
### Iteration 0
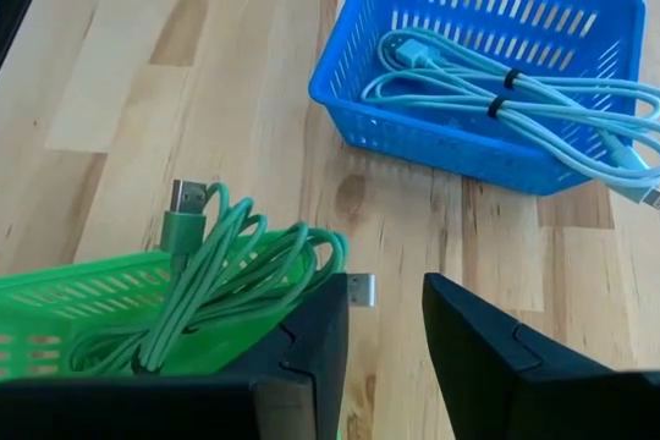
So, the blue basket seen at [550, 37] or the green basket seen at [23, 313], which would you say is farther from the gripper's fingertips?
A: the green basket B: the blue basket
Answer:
B

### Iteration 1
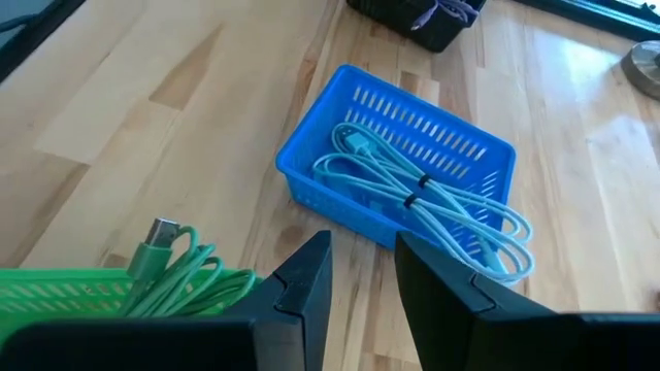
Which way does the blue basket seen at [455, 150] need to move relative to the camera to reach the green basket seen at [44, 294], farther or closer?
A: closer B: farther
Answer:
A
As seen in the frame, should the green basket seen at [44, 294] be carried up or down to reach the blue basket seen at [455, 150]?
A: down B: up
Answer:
B
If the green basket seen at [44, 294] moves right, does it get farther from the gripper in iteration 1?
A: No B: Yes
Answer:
A
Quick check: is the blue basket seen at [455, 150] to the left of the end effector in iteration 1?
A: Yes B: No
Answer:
B
